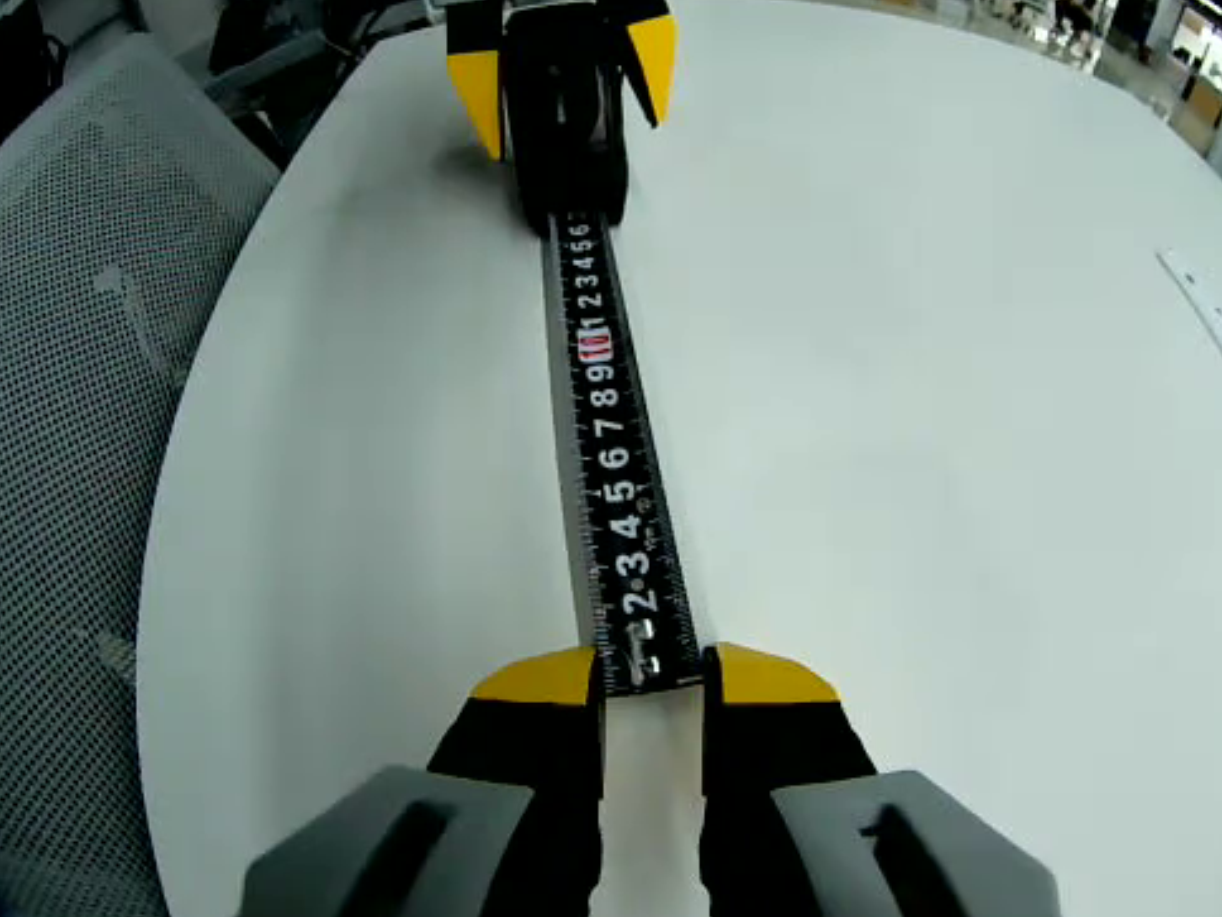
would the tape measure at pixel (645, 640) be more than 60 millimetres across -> Nope
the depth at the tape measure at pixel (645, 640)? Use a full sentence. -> From where the picture was taken, the tape measure at pixel (645, 640) is about 11.6 centimetres away.
